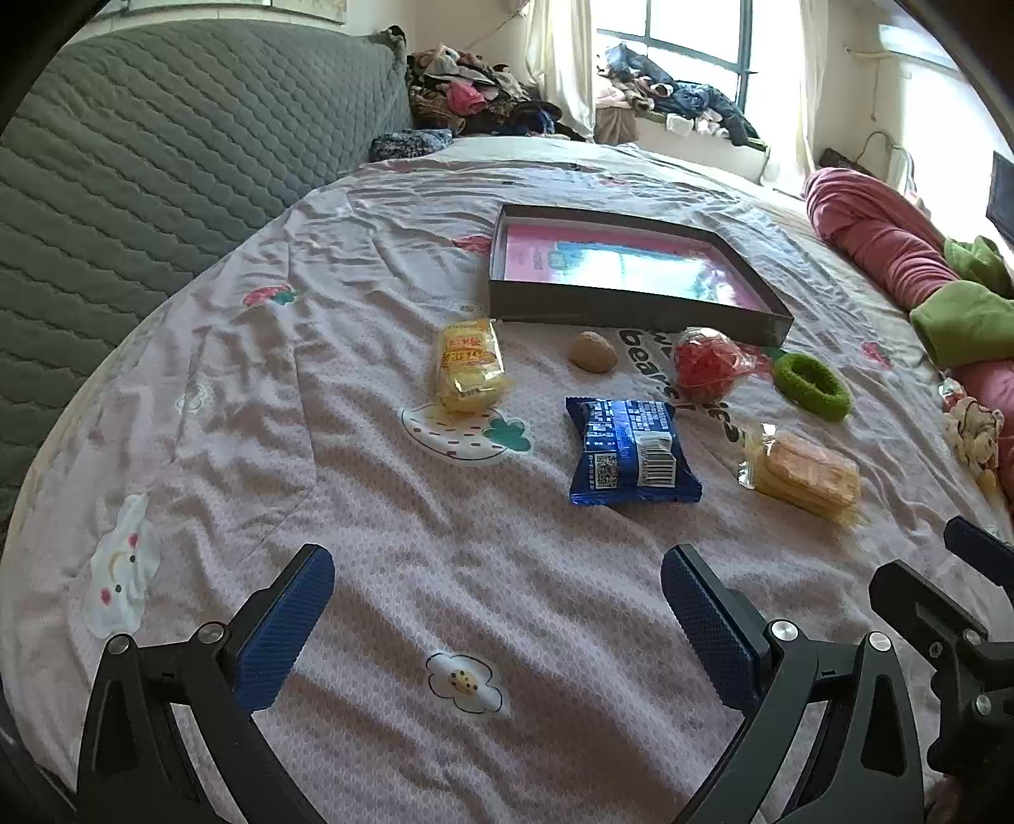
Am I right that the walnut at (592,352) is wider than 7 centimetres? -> no
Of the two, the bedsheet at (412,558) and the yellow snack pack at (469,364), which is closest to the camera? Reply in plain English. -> Between the yellow snack pack at (469,364) and the bedsheet at (412,558), the nearer to the camera turns out to be the bedsheet.
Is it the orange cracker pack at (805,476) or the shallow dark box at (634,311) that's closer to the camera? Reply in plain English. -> Depth-wise, of the orange cracker pack at (805,476) and the shallow dark box at (634,311), the nearer is the orange cracker pack.
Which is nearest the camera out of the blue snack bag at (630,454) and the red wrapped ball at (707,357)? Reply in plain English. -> From the camera's viewpoint, the closer of the blue snack bag at (630,454) and the red wrapped ball at (707,357) is the blue snack bag.
